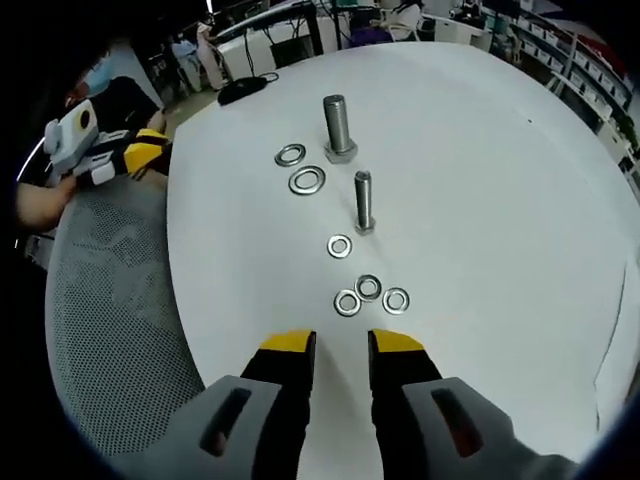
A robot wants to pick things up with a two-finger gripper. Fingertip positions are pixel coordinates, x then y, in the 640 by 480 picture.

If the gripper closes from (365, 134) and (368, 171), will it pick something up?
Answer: No

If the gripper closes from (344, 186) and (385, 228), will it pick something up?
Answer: Yes

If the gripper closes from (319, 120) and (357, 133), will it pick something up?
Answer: Yes

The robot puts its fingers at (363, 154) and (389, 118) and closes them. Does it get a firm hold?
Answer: No

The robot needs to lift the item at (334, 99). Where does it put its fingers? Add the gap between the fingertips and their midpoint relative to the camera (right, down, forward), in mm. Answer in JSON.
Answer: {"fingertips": [[312, 131], [362, 123]], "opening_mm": 46, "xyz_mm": [3, -102, 174]}

